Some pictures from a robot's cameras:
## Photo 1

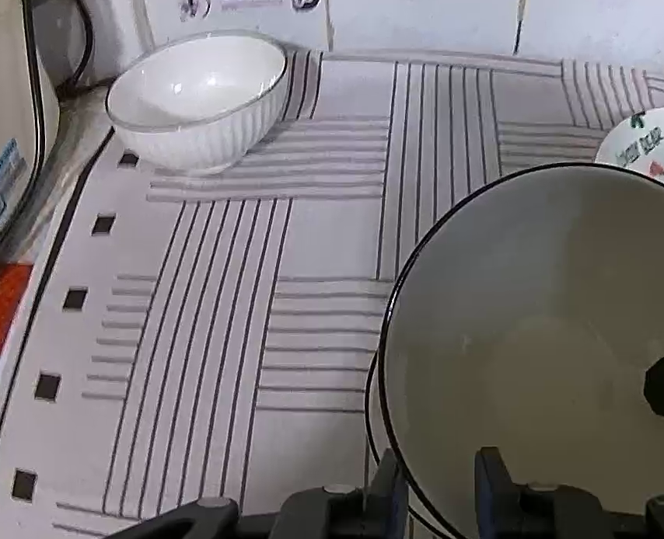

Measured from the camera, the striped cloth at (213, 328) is 0.30 metres away.
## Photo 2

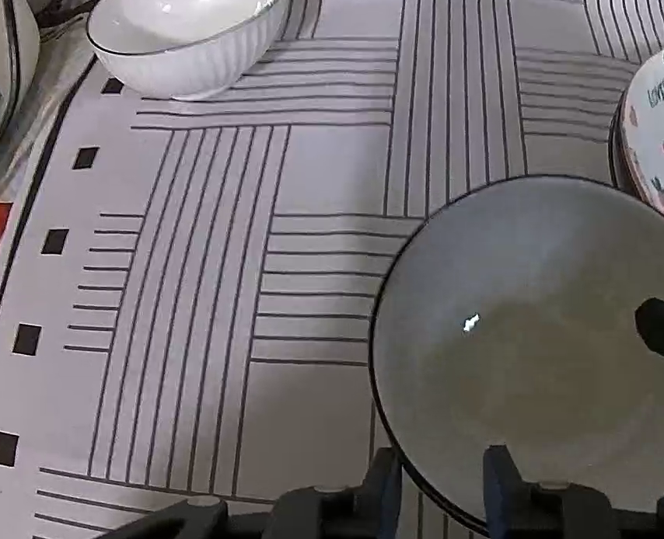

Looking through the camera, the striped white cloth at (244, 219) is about 0.29 metres away.
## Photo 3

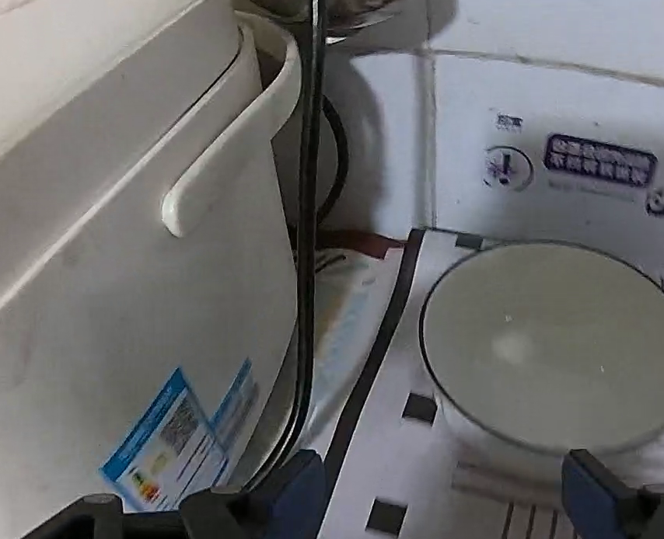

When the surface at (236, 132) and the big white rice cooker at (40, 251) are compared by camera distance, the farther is the surface at (236, 132).
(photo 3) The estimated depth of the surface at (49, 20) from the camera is 0.17 metres.
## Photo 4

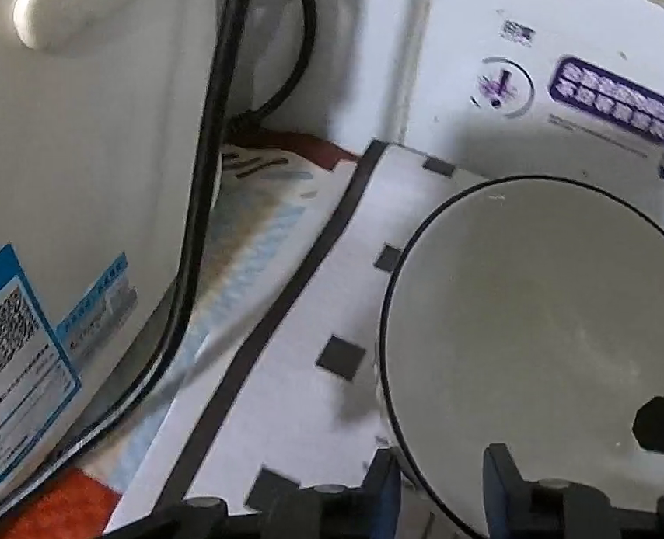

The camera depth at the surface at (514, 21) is 0.23 metres.
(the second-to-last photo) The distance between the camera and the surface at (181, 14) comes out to 0.16 metres.
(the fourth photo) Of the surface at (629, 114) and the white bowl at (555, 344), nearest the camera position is the white bowl at (555, 344).
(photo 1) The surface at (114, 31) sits 0.45 metres from the camera.
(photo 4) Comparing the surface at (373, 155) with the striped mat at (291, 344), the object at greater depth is the surface at (373, 155).
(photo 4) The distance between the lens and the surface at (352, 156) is 0.30 metres.
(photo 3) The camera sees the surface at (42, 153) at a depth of 0.13 metres.
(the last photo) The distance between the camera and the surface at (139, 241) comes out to 0.17 metres.
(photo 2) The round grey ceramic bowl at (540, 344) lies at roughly 0.17 metres from the camera.
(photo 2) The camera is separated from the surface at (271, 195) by 0.30 metres.
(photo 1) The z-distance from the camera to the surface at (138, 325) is 0.31 metres.
